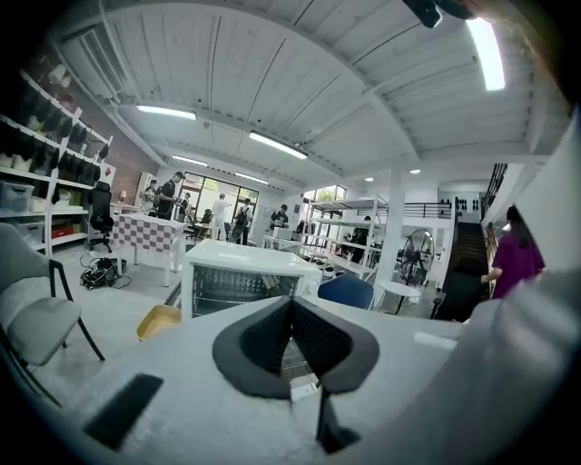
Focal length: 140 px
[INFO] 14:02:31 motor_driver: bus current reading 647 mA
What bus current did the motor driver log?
647 mA
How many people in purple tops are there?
There is one person in a purple top.
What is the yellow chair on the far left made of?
That chair is grey, not yellow.
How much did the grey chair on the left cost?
I can't tell the chair's price from a photo.
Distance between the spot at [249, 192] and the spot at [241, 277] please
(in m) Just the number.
4.86
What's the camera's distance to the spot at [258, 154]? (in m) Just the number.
3.59
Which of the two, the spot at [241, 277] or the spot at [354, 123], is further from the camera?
spot at [354, 123]
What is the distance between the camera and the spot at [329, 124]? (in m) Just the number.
2.01
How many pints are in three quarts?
There are six pints in three quarts.
